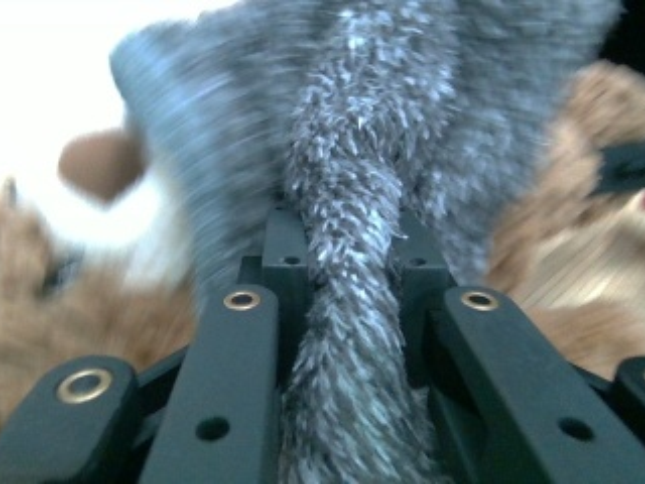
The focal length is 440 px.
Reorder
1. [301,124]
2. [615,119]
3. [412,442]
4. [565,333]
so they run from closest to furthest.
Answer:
[412,442], [301,124], [615,119], [565,333]

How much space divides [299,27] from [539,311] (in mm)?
213

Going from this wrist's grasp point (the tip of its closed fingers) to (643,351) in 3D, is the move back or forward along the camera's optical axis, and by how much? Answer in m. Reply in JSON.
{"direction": "forward", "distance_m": 0.135}

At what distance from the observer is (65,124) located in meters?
0.280

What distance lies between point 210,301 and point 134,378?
18mm

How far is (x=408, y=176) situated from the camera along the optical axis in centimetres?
10.6

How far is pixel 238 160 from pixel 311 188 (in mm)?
20

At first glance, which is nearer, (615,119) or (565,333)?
(615,119)

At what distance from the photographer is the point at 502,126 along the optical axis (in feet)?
0.357

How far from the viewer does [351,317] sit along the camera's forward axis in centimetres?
8.0

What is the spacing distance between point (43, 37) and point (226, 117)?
1.096ft

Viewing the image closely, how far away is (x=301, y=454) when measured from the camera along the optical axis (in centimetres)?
7.2

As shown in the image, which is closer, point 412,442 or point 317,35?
point 412,442

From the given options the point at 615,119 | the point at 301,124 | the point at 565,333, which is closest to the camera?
the point at 301,124

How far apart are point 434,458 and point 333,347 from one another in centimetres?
2.4

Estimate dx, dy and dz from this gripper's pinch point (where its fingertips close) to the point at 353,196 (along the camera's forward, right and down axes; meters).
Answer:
(-0.014, 0.005, -0.005)

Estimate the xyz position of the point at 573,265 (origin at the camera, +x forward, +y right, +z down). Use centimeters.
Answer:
(27.5, 15.6, 1.4)

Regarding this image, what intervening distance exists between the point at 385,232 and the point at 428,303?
1.7 cm

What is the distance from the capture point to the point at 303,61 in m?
0.103

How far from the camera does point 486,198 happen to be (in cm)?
11.4

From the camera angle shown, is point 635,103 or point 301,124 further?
point 635,103

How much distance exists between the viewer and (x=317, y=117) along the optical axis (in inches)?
3.90

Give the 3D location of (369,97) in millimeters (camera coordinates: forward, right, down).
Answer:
(99, 11, -33)

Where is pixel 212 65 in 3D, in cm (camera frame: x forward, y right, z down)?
(10.2, -2.6, -4.2)

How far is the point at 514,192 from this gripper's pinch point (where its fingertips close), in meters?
0.050

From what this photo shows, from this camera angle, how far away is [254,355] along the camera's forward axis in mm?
62

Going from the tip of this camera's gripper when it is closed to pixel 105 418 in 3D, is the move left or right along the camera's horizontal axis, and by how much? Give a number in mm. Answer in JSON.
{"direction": "left", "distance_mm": 28}
